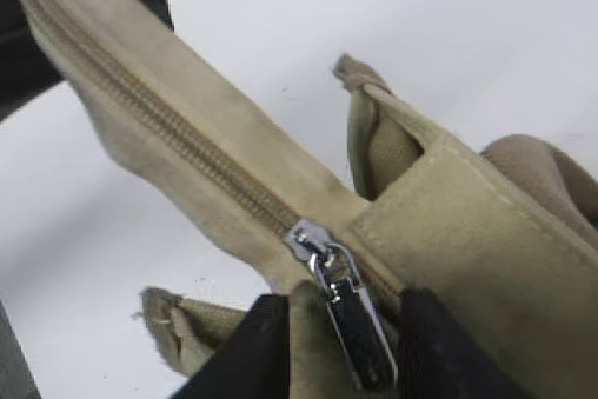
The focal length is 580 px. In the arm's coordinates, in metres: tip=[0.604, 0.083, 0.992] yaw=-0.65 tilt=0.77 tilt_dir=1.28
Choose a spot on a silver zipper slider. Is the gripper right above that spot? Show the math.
Silver zipper slider: at (364, 334)
Spot straight below the gripper: (344, 340)
Offset right in the image ≈ 0.004 m
Offset up in the image ≈ 0.001 m
Image right, in the arm's axes = (cos(yaw), sin(yaw)) = (cos(-0.65), sin(-0.65)) = (0.796, -0.605)
Image up, in the arm's axes = (-sin(yaw), cos(yaw)) = (0.605, 0.796)
Move = offset right * image right + offset up * image up = 0.004 * (0.796, -0.605) + 0.001 * (0.605, 0.796) = (0.004, -0.002) m
Goal = tip + move = (0.604, 0.083) + (0.004, -0.002) = (0.608, 0.081) m
Length of the move = sqrt(0.004^2 + (-0.002)^2) = 0.004 m
Lined up (within 0.02 m)? 0.004 < 0.02, so yes
